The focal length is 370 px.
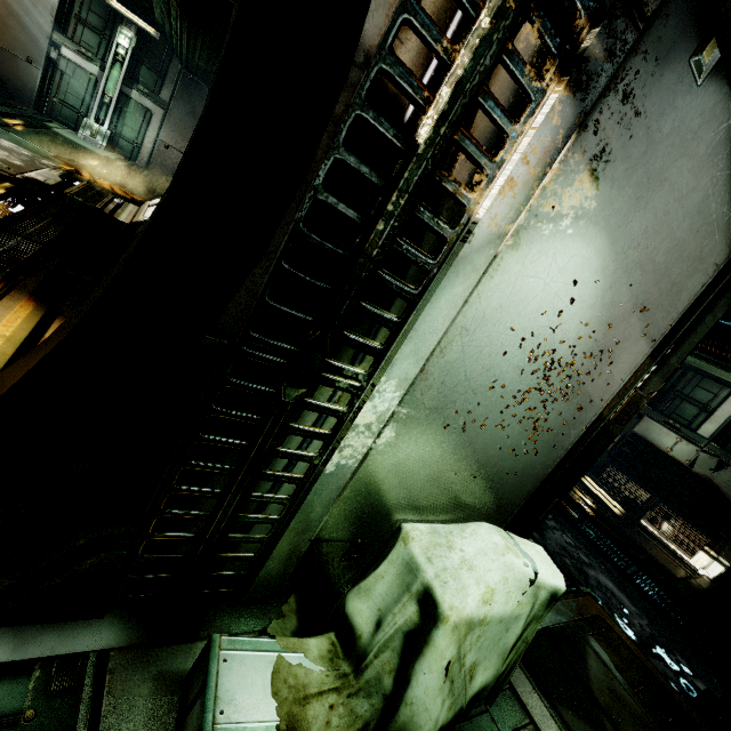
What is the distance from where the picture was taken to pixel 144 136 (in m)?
14.5

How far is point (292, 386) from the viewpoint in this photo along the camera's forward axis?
1366 mm

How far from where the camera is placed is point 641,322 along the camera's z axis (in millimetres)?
2096

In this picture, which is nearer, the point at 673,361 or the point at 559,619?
the point at 673,361

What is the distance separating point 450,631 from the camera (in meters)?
1.38

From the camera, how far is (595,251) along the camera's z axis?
166 cm

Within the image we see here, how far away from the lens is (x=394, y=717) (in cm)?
132

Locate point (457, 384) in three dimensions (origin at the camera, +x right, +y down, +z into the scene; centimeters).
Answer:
(43, 9, 173)

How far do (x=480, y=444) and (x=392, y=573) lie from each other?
835mm

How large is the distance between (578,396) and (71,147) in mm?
14426

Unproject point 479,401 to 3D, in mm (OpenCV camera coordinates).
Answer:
(577, 183, 1855)

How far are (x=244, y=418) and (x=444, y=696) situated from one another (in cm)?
130

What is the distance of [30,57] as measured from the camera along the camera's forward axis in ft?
40.6

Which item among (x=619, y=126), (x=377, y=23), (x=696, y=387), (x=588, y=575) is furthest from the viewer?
(x=696, y=387)

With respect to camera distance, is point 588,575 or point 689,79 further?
point 588,575

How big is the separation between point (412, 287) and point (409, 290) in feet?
0.06

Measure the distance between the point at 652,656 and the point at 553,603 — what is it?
7452mm

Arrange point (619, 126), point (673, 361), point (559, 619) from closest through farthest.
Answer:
point (619, 126), point (673, 361), point (559, 619)

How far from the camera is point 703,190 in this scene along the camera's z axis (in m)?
1.74

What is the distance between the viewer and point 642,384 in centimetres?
247

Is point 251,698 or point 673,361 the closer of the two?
point 251,698

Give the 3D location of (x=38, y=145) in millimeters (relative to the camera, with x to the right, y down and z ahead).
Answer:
(-7673, -5156, 8570)

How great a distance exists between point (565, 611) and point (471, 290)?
4987 mm
